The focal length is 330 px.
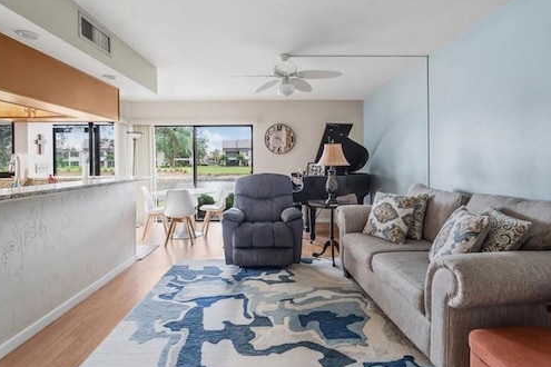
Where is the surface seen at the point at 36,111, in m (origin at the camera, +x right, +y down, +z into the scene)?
(-2.88, -0.87, 3.96)

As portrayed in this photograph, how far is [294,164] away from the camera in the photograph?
6.44 meters

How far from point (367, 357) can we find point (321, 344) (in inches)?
11.8

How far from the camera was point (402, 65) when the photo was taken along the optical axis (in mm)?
4184

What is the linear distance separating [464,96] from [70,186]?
11.7ft

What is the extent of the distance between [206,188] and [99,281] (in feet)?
10.7

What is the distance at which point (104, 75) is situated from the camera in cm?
337

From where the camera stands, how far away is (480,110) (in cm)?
287

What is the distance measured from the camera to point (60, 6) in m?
2.30

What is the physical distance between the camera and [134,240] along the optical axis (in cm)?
414

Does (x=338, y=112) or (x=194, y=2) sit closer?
(x=194, y=2)

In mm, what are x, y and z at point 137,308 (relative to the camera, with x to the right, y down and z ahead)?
(-1128, 1016, 2791)

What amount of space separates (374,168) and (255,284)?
3.41 meters

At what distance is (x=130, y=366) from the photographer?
2.02m

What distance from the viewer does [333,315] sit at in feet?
8.59

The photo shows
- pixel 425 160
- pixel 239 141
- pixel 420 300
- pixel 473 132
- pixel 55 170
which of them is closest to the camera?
pixel 420 300

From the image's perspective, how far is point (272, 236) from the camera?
12.0 feet

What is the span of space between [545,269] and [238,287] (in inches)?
91.7

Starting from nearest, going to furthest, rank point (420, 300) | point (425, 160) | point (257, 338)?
point (420, 300) → point (257, 338) → point (425, 160)

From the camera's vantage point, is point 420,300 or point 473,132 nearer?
point 420,300

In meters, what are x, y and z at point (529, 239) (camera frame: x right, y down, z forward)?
(1.50, 0.33, 2.00)

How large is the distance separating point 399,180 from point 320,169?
3.95 feet

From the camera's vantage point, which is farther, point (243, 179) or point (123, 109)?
point (123, 109)
